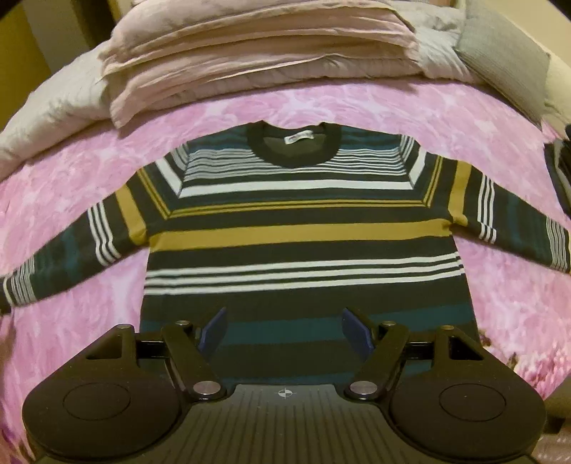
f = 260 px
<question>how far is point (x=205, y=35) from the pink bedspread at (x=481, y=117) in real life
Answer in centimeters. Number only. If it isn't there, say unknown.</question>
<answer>71</answer>
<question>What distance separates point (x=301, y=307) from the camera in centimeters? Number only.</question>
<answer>32</answer>
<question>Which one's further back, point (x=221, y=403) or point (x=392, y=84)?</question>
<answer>point (x=392, y=84)</answer>
